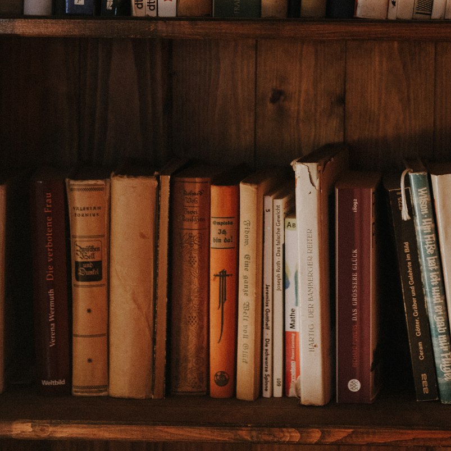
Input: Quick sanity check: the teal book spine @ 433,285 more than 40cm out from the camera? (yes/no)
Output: Yes
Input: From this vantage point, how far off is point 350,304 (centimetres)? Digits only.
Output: 87.6
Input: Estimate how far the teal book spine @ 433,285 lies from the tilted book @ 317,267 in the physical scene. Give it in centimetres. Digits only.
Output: 9.8
